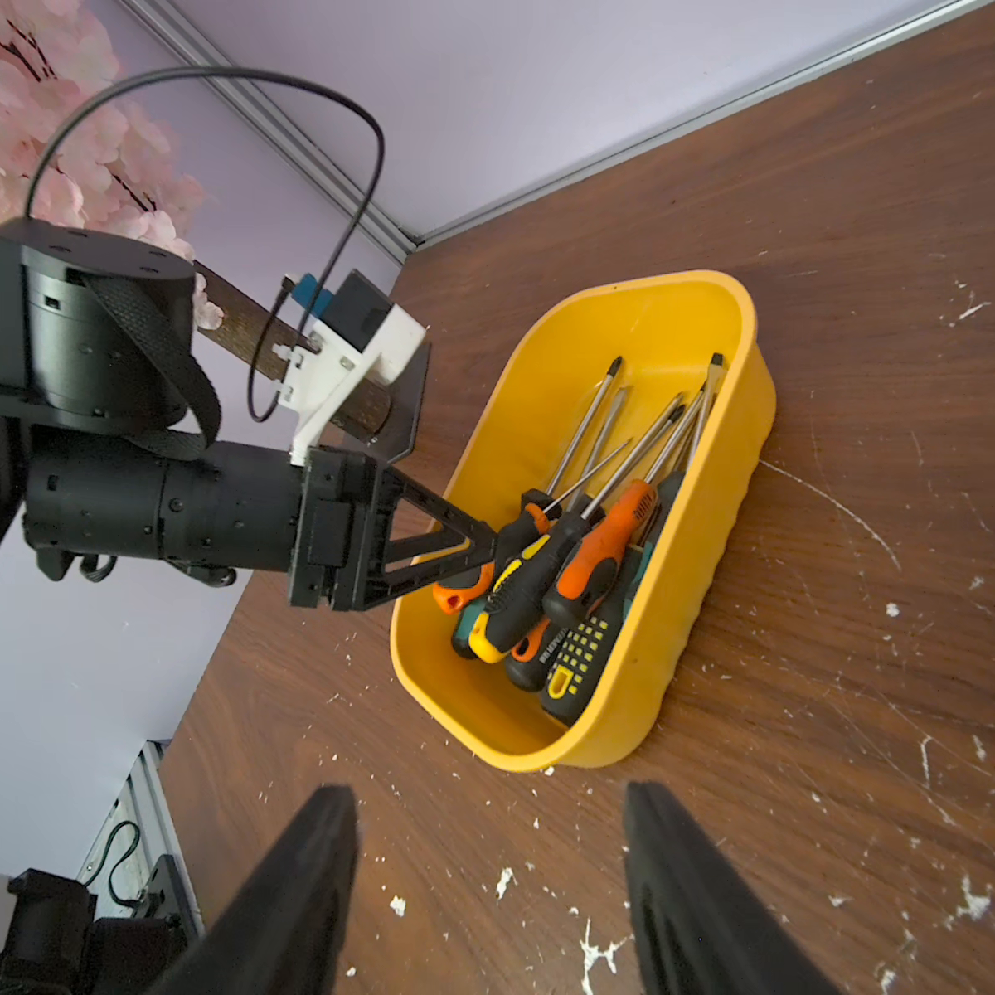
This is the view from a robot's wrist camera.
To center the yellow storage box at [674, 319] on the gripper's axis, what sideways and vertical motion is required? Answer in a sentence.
It's 11.7 cm to the right and 3.2 cm up.

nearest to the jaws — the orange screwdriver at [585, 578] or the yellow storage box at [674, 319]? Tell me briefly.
The nearer one: the orange screwdriver.

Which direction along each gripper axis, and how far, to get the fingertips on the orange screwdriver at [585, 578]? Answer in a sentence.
The TCP reaches the orange screwdriver at [585, 578] after a tool-frame translation of 6.1 cm to the right, 7.4 cm down and 17.9 cm forward.

